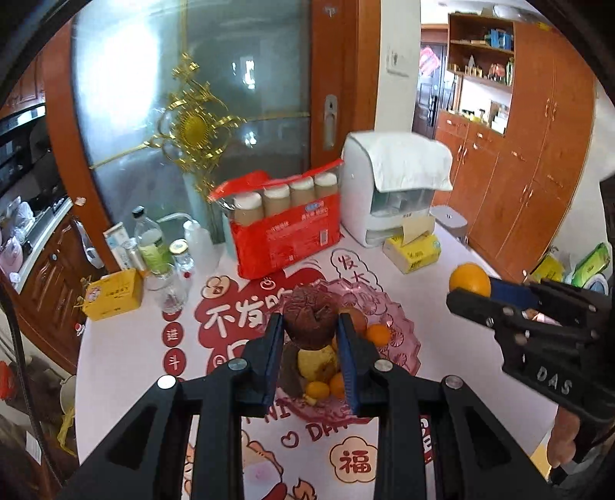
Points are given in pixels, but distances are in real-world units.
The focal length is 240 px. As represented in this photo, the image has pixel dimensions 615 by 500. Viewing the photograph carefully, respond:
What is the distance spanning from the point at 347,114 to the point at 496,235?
5.737 ft

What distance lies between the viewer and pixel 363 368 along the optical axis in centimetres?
7.6

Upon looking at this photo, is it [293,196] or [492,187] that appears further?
[492,187]

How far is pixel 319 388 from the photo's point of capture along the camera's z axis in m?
0.32

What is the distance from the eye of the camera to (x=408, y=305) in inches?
19.54

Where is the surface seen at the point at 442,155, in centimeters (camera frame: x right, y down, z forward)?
(36.5, -28.3, 51.3)

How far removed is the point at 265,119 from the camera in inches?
19.93

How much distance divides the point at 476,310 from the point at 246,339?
41.0 cm

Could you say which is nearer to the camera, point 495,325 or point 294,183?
point 495,325

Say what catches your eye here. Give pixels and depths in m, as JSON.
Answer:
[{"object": "pink fruit dish", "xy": [400, 327], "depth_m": 0.395}, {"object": "pear", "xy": [317, 362], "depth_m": 0.335}, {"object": "wrinkled dark-red fruit", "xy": [310, 322], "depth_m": 0.112}]

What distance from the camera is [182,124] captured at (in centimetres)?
43.1

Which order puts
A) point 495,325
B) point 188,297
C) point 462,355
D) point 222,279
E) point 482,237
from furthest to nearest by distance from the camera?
point 482,237, point 222,279, point 188,297, point 462,355, point 495,325

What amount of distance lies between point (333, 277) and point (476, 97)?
230.6 cm

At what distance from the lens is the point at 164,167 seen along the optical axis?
48.6cm

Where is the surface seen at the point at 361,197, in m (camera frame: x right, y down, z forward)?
(0.134, -0.152, 0.543)

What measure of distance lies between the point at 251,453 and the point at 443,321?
0.47 meters

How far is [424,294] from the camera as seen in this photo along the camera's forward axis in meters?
0.52

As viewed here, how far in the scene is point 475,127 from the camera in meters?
1.33
